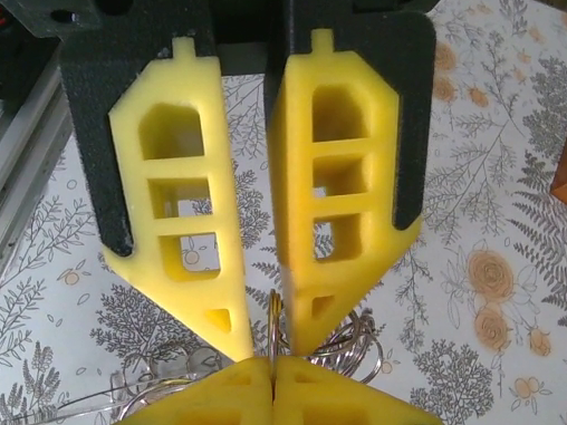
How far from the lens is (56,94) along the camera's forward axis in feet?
1.014

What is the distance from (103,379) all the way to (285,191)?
20.6cm

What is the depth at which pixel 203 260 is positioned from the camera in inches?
11.02

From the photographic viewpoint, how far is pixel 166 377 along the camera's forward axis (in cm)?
24.6

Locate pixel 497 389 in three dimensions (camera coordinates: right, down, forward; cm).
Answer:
(14.5, 12.0, 29.9)

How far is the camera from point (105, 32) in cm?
7.2

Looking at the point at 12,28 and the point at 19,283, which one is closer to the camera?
the point at 19,283

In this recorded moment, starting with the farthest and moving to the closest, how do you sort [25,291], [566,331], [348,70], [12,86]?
1. [566,331]
2. [12,86]
3. [25,291]
4. [348,70]

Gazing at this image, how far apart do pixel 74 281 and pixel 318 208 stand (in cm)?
21.8

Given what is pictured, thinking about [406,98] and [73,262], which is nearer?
[406,98]

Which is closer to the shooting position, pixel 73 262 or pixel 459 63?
pixel 73 262

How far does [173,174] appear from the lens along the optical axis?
78mm

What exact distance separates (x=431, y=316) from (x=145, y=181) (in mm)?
275

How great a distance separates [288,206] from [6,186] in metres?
0.259

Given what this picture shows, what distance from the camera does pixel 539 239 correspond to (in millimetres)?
363

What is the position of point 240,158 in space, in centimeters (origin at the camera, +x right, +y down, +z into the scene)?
(-3.2, -3.9, 31.7)

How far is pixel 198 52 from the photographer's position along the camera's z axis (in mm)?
74

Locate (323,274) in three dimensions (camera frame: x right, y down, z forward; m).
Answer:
(0.008, 0.012, 0.088)

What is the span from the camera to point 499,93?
424 mm

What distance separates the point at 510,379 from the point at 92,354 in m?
0.275

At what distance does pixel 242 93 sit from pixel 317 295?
0.916ft

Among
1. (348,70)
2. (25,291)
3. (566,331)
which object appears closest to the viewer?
(348,70)

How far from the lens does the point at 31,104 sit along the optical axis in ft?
0.957
